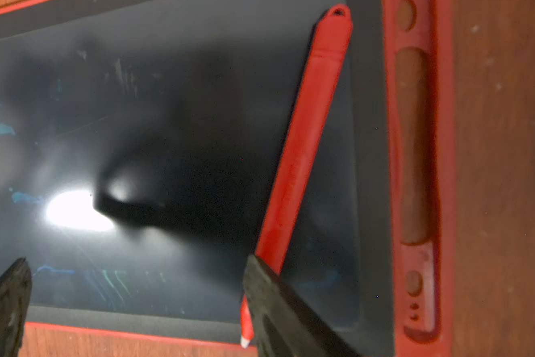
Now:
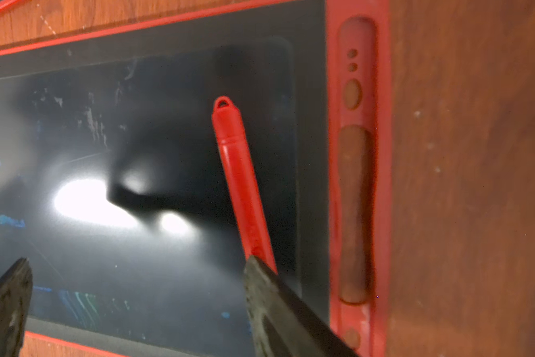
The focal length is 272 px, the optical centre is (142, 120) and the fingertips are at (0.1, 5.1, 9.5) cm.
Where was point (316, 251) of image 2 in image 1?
[375, 192]
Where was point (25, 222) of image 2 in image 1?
[43, 197]
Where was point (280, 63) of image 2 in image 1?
out of view
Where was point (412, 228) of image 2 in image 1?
[474, 152]
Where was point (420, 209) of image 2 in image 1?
[482, 130]
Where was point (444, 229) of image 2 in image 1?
[507, 149]
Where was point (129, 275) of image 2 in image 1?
[164, 245]
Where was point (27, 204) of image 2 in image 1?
[46, 176]
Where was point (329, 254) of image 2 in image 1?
[389, 193]
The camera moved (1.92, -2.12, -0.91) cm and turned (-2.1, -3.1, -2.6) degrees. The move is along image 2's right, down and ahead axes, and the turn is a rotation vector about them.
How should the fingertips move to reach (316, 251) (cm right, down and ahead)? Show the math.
In image 1: (375, 192)
Lens distortion: small
Corrected for the turn = (375, 192) rotated by (2.1, 3.1, 2.6) degrees = (396, 196)
Shift in x = 396 - 316 = 80 px
Pixels from centre = 396 - 142 = 254 px
Depth = (focal length * move right - pixels from centre * move ahead) / shift = (272 * 1.92 - 254 * (-0.91)) / 80 = (522.24 - (-231.14)) / 80 = 753.38 / 80 = 9.4 cm
Right of the camera ~ 6.0 cm
Down from the camera ~ 4.2 cm
Offset = (right, down, depth) - fingertips = (6.0, 4.2, 9.4) - (0.1, 5.1, 9.5) = (5.9, -0.9, -0.1) cm
Is that point where the fingertips would close? no
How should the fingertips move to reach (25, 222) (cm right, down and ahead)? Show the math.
In image 1: (43, 197)
Lens distortion: small
Corrected for the turn = (43, 197) rotated by (2.1, 3.1, 2.6) degrees = (57, 181)
Shift in y = 181 - 222 = -41 px
Pixels from centre = 181 - 120 = 61 px
Depth = (focal length * move down - pixels from centre * move ahead) / shift = (272 * (-2.12) - 61 * (-0.91)) / (-41) = (-576.64 - (-55.51)) / (-41) = -521.13 / (-41) = 12.7 cm
Right of the camera ~ -5.5 cm
Down from the camera ~ 4.4 cm
Offset = (right, down, depth) - fingertips = (-5.5, 4.4, 12.7) - (0.1, 5.1, 9.5) = (-5.6, -0.7, 3.2) cm
Is that point where the fingertips would close? no
